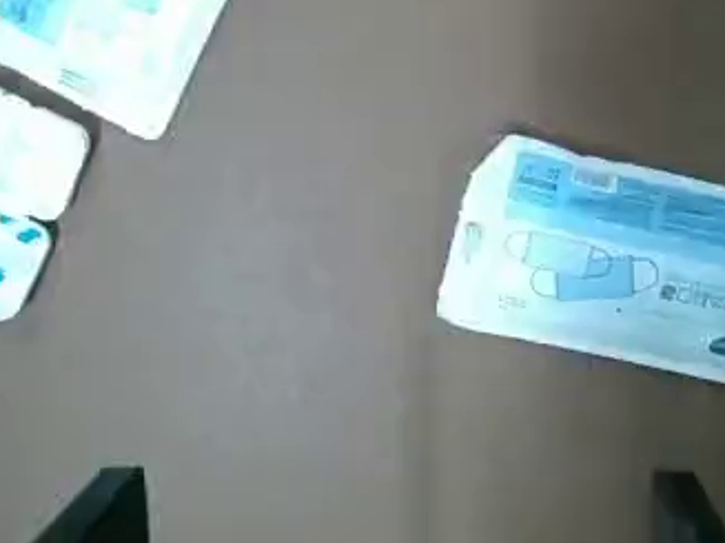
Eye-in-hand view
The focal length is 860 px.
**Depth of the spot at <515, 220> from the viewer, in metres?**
roughly 0.612 metres

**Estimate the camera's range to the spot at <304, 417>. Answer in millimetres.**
roughly 667 millimetres

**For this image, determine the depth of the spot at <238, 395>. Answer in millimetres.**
roughly 667 millimetres

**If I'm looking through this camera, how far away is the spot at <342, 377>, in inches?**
roughly 25.9 inches

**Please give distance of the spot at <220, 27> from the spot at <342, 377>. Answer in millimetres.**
roughly 270 millimetres

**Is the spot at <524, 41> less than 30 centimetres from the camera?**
no

